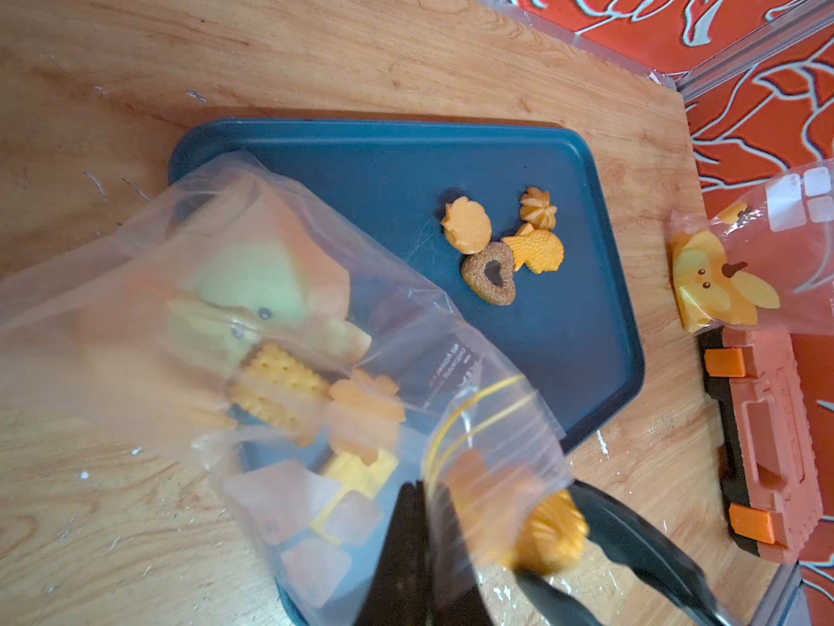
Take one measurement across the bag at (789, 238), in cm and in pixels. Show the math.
Actual size ≈ 16.8 cm
Edges: (775, 177), (811, 333)
Apparent size = sqrt((811 - 775)^2 + (333 - 177)^2) = 160 px
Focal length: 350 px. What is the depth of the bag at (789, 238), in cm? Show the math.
Distance = focal length * actual size / apparent size = 350 * 16.8 / 160 = 36.8 cm
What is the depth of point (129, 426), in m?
0.16
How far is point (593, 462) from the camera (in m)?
0.34
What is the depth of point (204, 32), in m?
0.20
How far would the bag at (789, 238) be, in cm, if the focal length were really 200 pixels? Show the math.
Distance = focal length * actual size / apparent size = 200 * 16.8 / 160 = 21.0 cm
